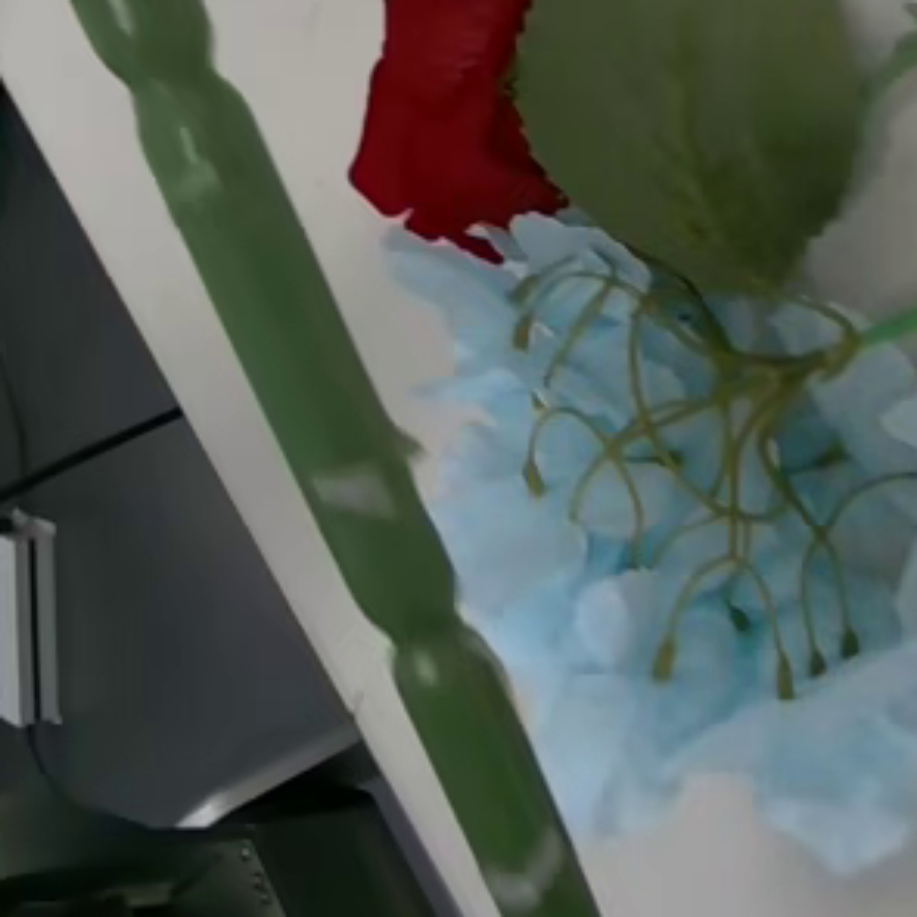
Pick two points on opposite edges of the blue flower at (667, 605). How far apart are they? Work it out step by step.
Real size ≈ 12.0 cm
Opposite edges: (591, 835), (766, 310)
Apparent size = √((766 - 591)² + (835 - 310)²) = 553 px
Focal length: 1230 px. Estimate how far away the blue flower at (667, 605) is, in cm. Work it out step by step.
Depth = focal length · real size / apparent size = 1230 · 12.0 / 553 = 26.7 cm
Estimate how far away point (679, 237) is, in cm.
28.0
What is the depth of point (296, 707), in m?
1.817
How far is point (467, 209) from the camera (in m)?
0.306
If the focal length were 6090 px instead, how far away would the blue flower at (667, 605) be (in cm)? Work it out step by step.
Depth = focal length · real size / apparent size = 6090 · 12.0 / 553 = 132.2 cm
